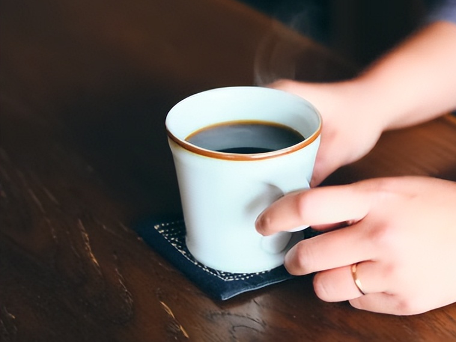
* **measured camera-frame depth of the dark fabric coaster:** 680 mm
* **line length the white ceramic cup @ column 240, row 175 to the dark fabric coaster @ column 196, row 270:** 68 mm
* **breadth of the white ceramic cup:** 73 mm
